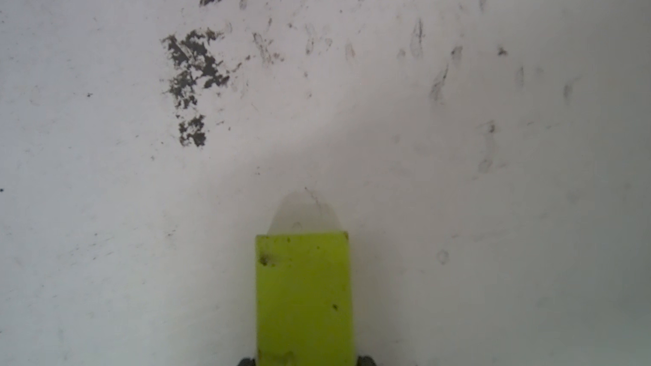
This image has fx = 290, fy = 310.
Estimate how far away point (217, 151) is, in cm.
11.2
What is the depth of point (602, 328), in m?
0.093
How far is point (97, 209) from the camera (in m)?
0.113
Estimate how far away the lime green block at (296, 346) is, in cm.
8.5
